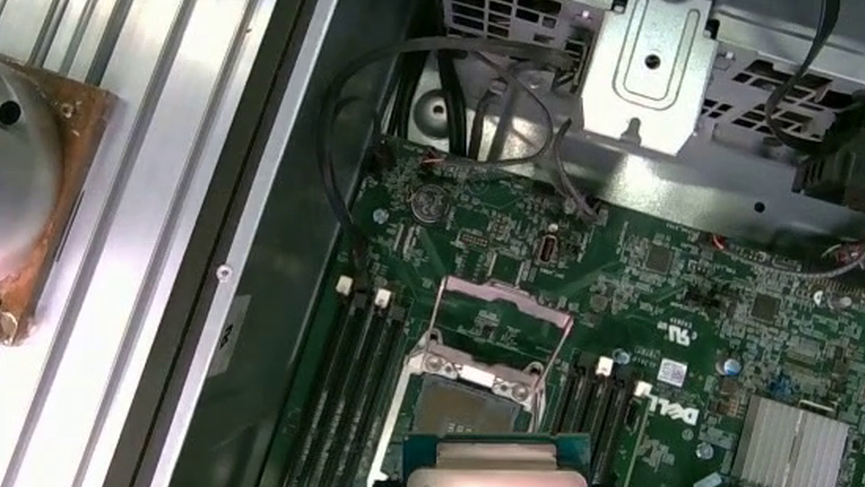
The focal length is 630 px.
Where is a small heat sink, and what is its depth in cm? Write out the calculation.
Pixel: (788, 448)
Opposite edges: (741, 438), (839, 466)
Span in the image = sqrt((839 - 741)^2 + (466 - 438)^2) = 102 px
Physical span ≈ 4.9 cm
Depth = focal length * physical span / span in the image = 630 * 4.9 / 102 = 30.3 cm
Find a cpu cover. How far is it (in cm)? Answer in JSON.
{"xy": [498, 306], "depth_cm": 32.8}
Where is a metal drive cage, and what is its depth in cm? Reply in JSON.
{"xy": [646, 70], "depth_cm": 23.5}
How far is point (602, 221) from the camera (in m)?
0.329
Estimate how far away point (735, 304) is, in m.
0.324
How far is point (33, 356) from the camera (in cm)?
27.4
